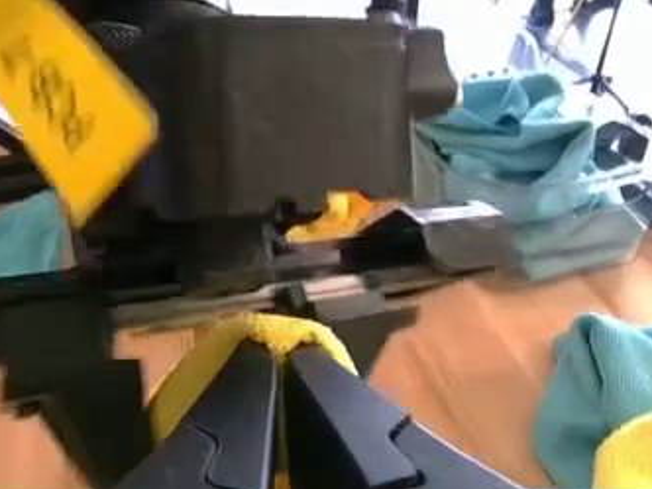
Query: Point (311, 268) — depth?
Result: 17.4cm.
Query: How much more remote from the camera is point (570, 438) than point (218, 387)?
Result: 32.0cm.
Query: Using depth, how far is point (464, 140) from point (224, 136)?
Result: 45.9cm.
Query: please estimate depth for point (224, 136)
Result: 10.5cm.
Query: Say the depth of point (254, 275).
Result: 15.6cm.
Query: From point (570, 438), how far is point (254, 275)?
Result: 31.4cm.
